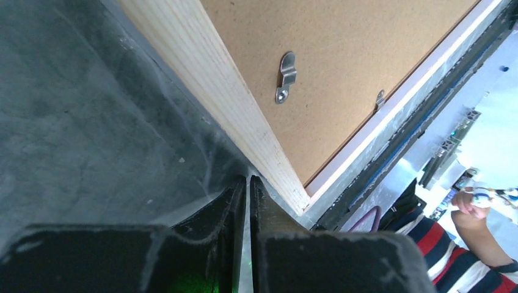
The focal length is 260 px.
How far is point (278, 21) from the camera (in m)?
0.090
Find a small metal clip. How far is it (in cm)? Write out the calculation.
Pixel: (288, 71)
Endpoints: (283, 103), (291, 52)
Apparent size = sqrt((291 - 283)^2 + (103 - 52)^2) = 52 px
True size: about 2.3 cm
Distance from the camera = focal length * true size / apparent size = 260 * 2.3 / 52 = 11.5 cm
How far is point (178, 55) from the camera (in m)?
0.063
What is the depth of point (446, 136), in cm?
74.3
